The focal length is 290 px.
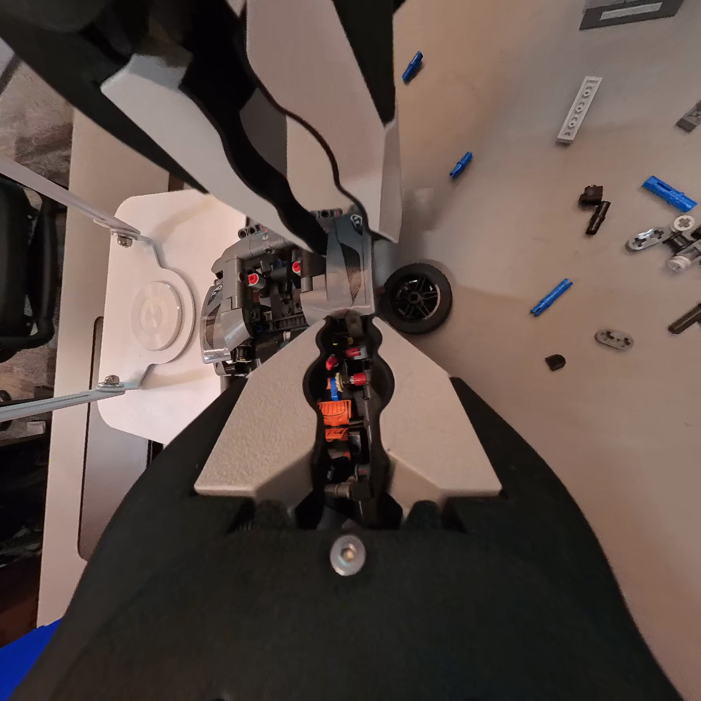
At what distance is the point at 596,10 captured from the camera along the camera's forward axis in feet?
0.496

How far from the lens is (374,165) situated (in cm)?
9.6

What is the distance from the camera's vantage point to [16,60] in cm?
174.9

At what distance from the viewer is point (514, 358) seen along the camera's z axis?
17.0cm

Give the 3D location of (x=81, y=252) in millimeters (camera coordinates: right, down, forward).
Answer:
(-291, -106, 319)

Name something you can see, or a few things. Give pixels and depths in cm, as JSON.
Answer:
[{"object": "grey lego car", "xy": [258, 295], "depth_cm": 18.7}, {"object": "grey plate", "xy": [578, 110], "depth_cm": 15.7}, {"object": "black wheel", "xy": [417, 298], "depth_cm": 17.8}]

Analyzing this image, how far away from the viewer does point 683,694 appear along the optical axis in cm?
14.1

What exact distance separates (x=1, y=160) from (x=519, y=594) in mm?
284

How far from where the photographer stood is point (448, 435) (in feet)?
0.246

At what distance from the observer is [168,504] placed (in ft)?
0.198

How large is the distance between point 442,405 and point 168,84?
11.7 cm

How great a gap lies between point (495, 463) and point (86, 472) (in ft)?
1.335

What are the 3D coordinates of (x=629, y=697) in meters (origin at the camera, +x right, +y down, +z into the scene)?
(0.034, 0.043, 0.036)

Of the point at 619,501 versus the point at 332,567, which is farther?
the point at 619,501

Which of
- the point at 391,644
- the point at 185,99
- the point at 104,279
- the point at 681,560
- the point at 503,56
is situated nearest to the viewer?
the point at 391,644

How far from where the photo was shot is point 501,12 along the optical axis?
17.5 centimetres

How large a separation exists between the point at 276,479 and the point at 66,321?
402 millimetres

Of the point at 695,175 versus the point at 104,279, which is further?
the point at 104,279
